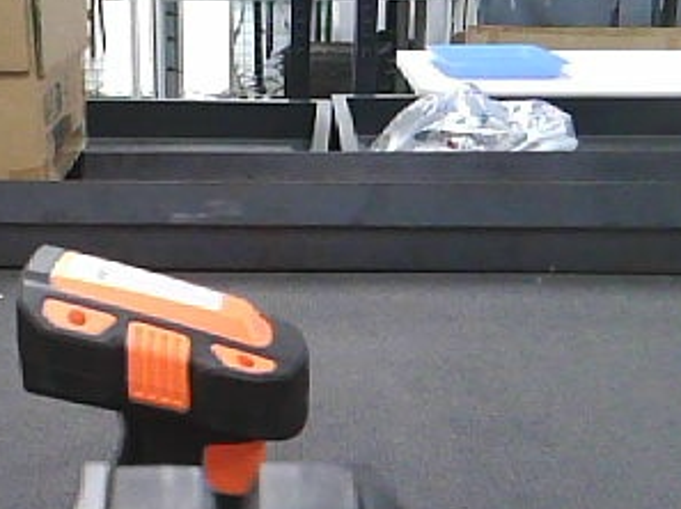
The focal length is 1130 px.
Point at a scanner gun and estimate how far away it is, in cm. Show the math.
Position in the image: (159, 345)
Opposite edges: (18, 335), (305, 415)
Apparent size = sqrt((305 - 18)^2 + (415 - 335)^2) = 298 px
Physical size ≈ 10.1 cm
Depth = focal length * physical size / apparent size = 1130 * 10.1 / 298 = 38.3 cm
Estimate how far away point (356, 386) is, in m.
0.730
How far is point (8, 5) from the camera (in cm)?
92.4
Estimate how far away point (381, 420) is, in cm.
68.5
